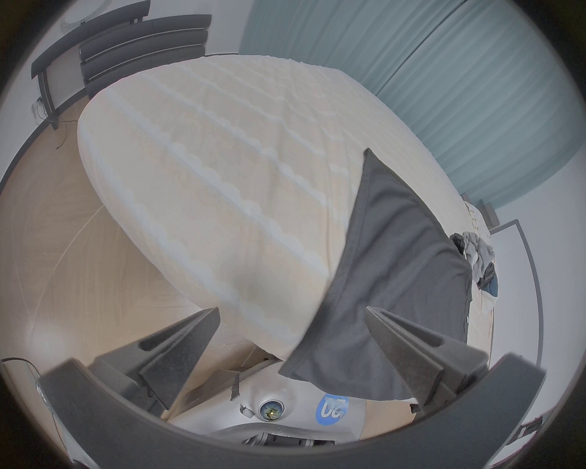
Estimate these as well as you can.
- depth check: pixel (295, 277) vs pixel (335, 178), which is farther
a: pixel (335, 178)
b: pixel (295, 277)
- a
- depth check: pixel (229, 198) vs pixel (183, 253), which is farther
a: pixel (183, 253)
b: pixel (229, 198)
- b
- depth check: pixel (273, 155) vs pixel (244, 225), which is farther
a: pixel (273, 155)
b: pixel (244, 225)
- a
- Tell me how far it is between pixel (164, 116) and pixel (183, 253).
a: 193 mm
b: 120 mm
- a
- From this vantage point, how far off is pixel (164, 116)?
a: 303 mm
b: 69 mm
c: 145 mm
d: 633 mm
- c
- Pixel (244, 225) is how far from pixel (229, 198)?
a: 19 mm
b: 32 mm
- b
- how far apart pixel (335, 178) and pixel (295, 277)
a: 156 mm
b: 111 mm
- a
